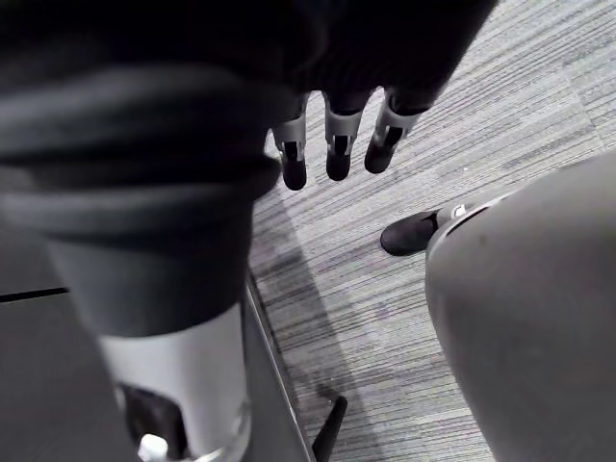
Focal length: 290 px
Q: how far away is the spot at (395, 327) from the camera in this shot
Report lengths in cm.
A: Approximately 62.3 centimeters.
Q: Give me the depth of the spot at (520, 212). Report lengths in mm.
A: 143 millimeters from the camera.
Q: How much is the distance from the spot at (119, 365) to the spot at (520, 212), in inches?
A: Looks like 6.8 inches.
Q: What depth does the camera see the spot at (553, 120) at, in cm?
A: That's 51.8 centimeters.
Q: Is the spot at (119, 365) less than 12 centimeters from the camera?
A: yep
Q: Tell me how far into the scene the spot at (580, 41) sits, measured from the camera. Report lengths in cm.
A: I'd estimate 49.3 centimeters.
